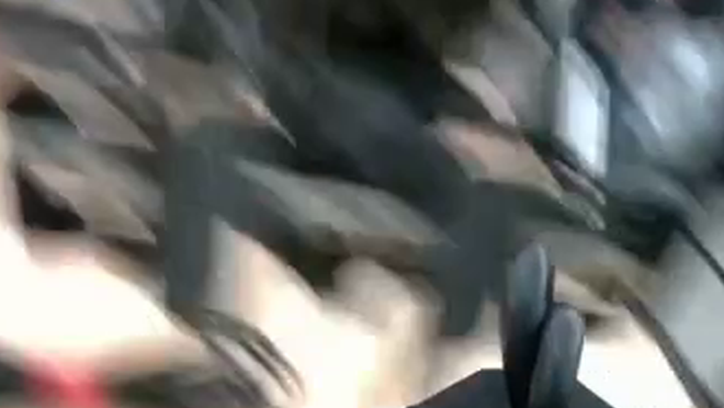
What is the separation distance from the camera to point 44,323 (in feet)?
1.214

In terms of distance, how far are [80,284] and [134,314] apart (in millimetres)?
37

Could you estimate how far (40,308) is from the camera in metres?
0.379

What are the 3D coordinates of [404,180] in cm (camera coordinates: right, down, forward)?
(1.3, -0.6, 20.6)

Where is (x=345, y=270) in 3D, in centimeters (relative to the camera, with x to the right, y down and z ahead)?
(-0.4, 2.1, 21.8)

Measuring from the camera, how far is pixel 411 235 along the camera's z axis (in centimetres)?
20.6

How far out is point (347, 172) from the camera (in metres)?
0.206

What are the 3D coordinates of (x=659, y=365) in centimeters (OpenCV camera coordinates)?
(21.0, 11.3, 47.2)

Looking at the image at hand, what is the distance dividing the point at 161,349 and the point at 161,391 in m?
0.032

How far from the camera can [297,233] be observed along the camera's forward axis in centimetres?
20.8

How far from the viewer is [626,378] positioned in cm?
44.6

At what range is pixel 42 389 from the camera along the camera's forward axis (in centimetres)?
33.1

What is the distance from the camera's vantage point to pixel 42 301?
1.257ft

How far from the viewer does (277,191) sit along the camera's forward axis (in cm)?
20.2
